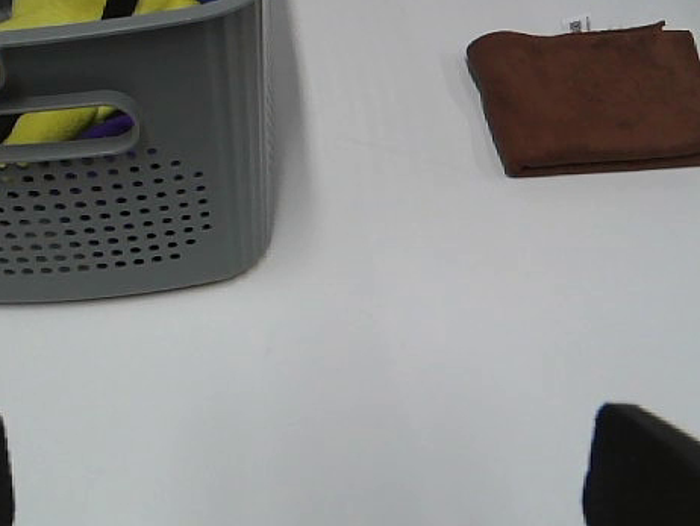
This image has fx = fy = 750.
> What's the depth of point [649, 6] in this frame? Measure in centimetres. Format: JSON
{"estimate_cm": 62.3}
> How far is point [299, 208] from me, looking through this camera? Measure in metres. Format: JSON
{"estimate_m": 0.477}
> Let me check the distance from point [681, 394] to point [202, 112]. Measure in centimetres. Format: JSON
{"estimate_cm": 27.9}
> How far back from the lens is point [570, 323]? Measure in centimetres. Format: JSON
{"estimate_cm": 42.5}
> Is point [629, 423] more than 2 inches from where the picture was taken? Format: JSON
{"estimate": true}
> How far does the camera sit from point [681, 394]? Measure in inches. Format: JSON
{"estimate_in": 15.7}
